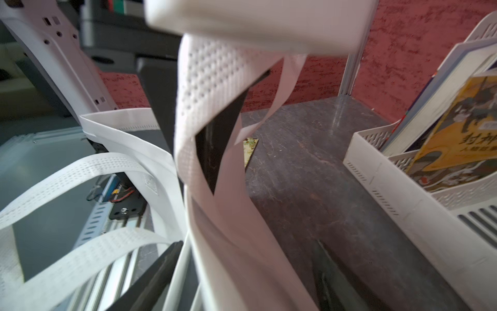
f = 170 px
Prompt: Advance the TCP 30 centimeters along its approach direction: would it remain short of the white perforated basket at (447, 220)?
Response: No.

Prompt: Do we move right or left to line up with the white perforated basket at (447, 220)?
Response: right

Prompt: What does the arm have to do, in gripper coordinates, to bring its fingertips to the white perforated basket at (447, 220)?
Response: Right: 28.0 centimeters; down: 10.0 centimeters; forward: 11.6 centimeters.

